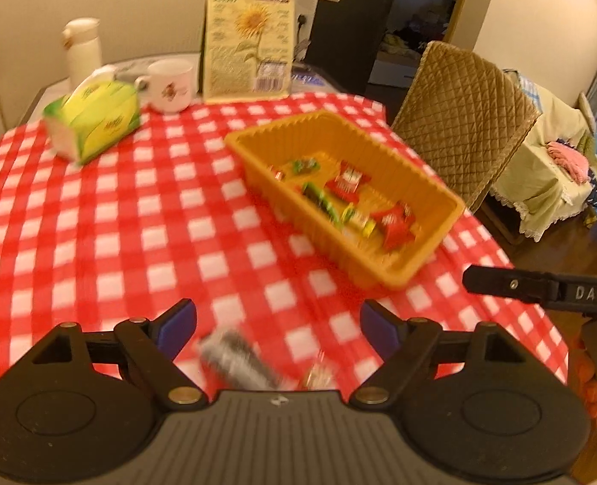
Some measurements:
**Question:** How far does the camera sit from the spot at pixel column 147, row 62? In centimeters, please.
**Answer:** approx. 59.2 cm

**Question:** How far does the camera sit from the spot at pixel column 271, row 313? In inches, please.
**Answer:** approx. 12.3 in

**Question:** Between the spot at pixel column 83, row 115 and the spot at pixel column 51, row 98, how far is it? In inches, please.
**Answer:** approx. 13.0 in

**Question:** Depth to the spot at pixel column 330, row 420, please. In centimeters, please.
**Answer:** approx. 5.5 cm

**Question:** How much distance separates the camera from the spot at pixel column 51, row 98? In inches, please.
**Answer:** approx. 19.7 in

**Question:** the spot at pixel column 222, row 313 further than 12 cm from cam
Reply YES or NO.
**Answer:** YES

